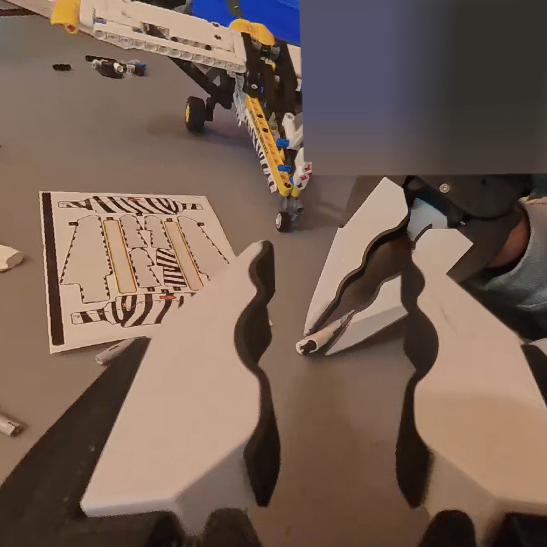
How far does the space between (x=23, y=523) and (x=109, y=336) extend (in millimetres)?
158

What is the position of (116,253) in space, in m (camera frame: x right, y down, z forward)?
(-0.087, -0.010, 0.271)

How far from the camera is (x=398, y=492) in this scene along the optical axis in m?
0.18

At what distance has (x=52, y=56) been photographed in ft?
1.69

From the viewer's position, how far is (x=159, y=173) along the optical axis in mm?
364

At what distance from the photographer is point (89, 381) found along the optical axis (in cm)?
20.2

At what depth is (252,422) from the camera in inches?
2.95

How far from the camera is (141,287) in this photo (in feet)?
0.82

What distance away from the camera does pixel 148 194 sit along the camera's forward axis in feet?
1.10

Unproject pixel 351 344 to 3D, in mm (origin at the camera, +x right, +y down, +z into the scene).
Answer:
(45, 40, 234)

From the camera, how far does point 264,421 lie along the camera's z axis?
7.5 centimetres

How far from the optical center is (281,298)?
272 millimetres

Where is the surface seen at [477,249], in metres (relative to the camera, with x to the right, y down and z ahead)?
(0.114, -0.013, 0.224)
